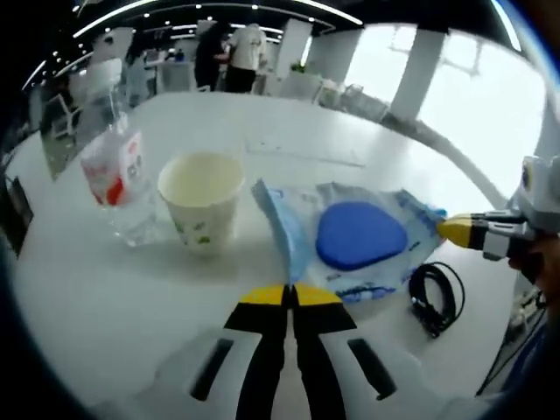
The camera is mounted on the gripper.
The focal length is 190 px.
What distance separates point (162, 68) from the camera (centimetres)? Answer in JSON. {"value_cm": 135.9}
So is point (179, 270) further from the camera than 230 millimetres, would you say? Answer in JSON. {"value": false}
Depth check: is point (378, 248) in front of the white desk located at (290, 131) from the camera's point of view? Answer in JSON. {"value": true}
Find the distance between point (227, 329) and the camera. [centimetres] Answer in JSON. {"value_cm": 6.5}
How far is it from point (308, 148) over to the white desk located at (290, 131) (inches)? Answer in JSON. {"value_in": 3.7}
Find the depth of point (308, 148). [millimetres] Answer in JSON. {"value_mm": 400}
